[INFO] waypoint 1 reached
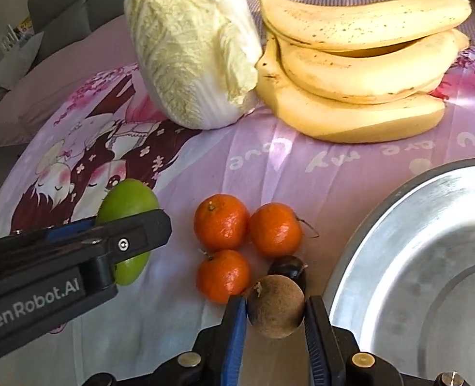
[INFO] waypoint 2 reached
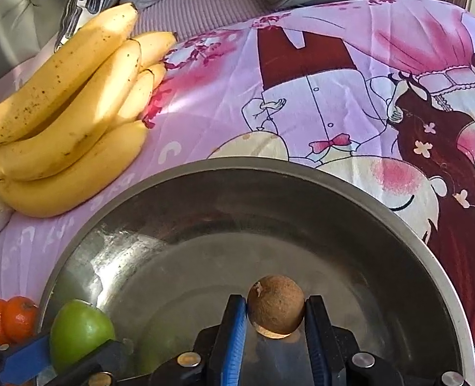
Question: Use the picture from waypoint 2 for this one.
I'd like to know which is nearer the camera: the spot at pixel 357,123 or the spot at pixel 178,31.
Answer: spot at pixel 357,123

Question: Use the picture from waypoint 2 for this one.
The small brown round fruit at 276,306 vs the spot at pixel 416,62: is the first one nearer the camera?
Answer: Yep.

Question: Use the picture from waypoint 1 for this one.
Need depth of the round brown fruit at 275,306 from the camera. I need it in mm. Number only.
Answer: 106

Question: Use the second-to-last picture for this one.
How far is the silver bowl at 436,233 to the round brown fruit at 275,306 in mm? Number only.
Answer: 126

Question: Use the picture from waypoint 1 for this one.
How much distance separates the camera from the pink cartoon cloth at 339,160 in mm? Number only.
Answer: 226

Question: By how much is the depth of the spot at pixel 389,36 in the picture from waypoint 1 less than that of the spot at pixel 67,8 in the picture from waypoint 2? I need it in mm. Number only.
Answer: 227

